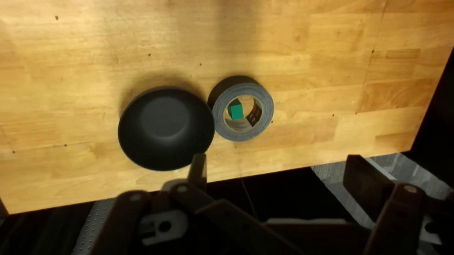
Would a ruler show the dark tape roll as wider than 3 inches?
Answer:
yes
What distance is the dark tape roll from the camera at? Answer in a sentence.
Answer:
The distance from the camera to the dark tape roll is 21 inches.
